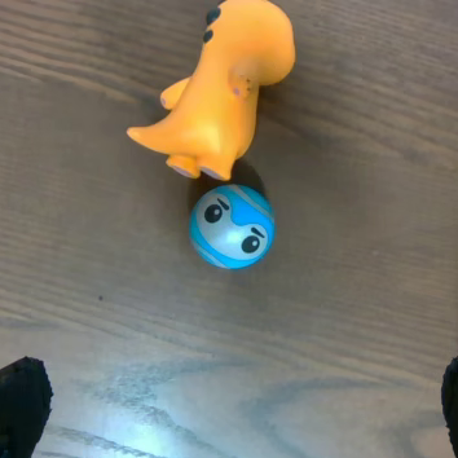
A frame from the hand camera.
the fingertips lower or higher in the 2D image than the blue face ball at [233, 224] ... Lower.
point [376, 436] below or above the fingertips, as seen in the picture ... Below.
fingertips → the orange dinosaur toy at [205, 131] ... 208 mm.
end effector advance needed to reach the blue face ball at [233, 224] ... 171 mm.
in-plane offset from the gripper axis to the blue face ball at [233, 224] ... 4 mm left, then 40 mm down.
